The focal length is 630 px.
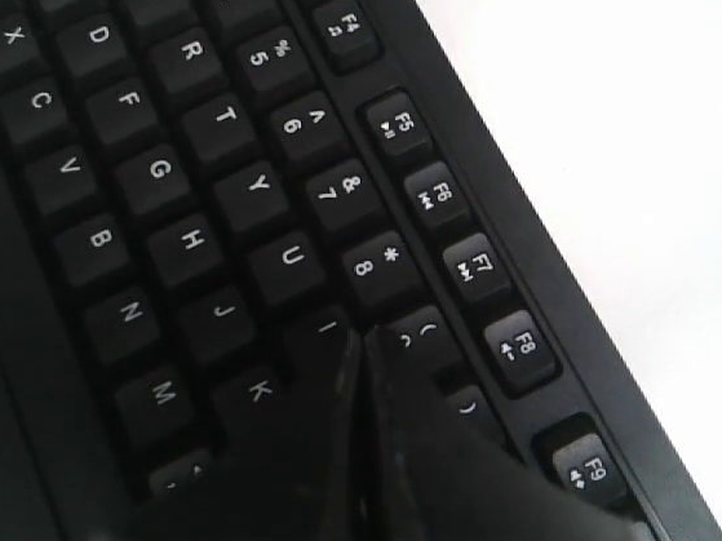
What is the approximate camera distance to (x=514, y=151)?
0.571ft

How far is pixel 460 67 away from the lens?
0.177 meters

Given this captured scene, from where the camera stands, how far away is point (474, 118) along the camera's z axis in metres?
0.152

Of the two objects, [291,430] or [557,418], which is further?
[557,418]

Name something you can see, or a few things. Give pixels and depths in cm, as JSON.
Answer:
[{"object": "keyboard", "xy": [134, 140], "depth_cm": 15.1}]

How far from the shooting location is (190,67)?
0.501 feet

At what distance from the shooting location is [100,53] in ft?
0.504

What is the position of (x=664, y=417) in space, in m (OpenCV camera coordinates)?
(0.076, 0.036, 0.164)

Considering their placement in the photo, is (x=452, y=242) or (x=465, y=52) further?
(x=465, y=52)

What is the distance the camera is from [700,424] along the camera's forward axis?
163mm

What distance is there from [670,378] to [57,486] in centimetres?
14.6

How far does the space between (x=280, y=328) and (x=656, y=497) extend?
0.284 ft

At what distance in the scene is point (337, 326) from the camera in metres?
0.143

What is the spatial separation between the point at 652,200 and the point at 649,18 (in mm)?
53

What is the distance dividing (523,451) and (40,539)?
0.341ft

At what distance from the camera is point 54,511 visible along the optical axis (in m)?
0.139

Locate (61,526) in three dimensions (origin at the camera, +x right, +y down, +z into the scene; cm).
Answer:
(-6.3, 5.4, 13.9)

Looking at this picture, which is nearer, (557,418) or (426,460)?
(426,460)
